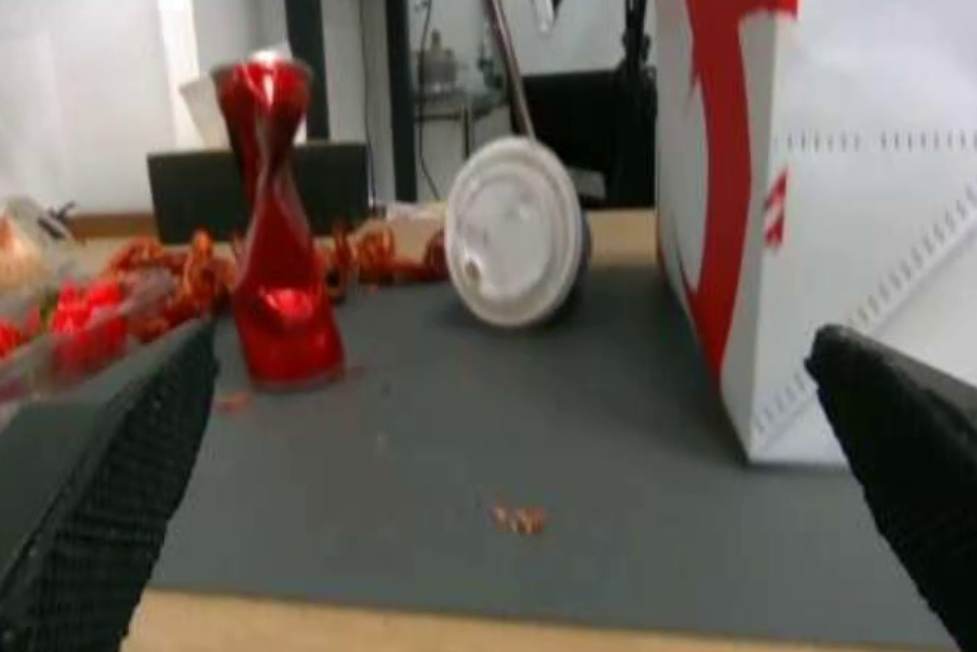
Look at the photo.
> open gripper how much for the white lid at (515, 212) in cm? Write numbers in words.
nine centimetres
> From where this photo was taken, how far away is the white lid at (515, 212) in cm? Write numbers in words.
forty-five centimetres
